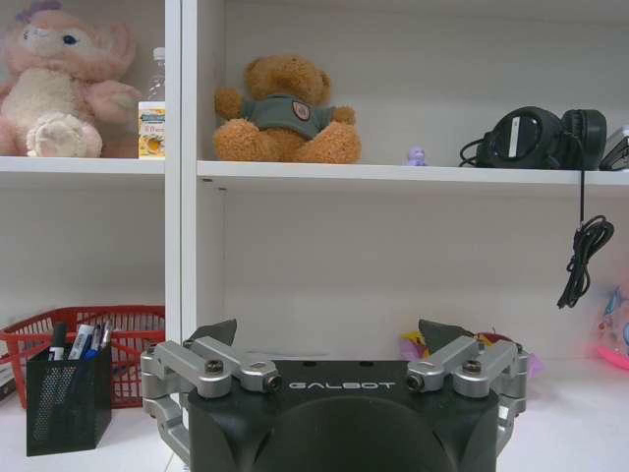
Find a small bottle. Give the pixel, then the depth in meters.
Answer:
(151,108), 0.495 meters

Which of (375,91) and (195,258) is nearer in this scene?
(195,258)

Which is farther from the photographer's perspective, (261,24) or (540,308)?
(540,308)

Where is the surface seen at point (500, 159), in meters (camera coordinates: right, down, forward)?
(0.284, -0.117, 0.568)

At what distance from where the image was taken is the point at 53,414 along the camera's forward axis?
441 millimetres

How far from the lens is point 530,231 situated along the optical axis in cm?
75.6

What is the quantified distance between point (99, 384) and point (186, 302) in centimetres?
14.5

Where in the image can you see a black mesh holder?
(68, 392)

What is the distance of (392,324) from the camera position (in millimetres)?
747

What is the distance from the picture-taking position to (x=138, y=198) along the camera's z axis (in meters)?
0.699

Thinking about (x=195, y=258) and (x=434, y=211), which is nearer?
(x=195, y=258)

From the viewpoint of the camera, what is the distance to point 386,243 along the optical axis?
0.737 meters

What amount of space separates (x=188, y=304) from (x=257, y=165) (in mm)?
193

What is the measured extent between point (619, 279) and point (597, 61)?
0.439m

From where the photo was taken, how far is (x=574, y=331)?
77.4 cm

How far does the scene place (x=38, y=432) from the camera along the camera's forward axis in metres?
0.438

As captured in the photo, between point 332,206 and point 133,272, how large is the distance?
1.271ft

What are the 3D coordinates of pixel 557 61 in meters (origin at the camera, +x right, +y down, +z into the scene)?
(0.487, -0.348, 0.747)

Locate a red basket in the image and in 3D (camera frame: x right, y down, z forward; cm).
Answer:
(128,320), at (-32.8, 14.8, 69.5)

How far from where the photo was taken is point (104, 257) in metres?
0.698
